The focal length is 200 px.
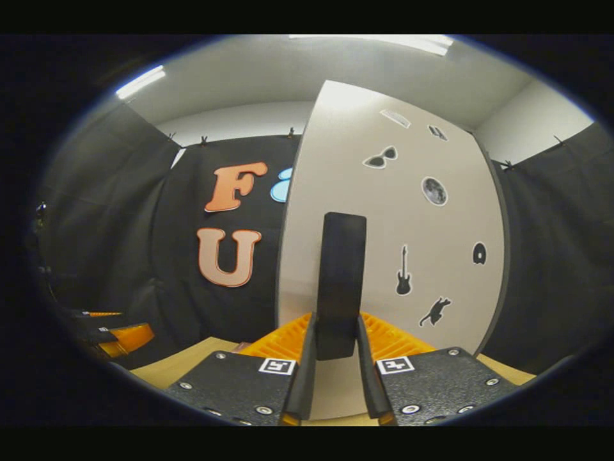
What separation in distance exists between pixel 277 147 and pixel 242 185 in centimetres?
28.7

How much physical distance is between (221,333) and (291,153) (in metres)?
1.13

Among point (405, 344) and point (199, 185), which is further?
point (199, 185)

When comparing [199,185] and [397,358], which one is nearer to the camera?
[397,358]

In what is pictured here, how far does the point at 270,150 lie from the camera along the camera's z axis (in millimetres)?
922

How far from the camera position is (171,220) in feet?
2.85

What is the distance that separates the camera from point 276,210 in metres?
0.87

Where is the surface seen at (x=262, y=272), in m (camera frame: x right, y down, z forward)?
(-0.204, 0.208, 0.840)

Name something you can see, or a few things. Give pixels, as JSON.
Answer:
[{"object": "door", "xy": [416, 218]}]

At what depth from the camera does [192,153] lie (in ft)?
3.10

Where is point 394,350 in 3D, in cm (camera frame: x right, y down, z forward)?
(4.4, 7.2, 7.5)

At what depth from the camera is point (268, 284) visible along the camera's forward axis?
832mm

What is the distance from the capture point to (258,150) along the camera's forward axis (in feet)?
3.05

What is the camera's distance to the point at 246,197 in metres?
0.89

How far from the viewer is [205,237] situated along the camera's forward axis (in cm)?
86.8

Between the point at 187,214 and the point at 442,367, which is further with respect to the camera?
the point at 187,214

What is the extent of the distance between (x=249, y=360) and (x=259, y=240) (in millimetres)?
816

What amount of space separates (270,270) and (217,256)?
28.5 cm
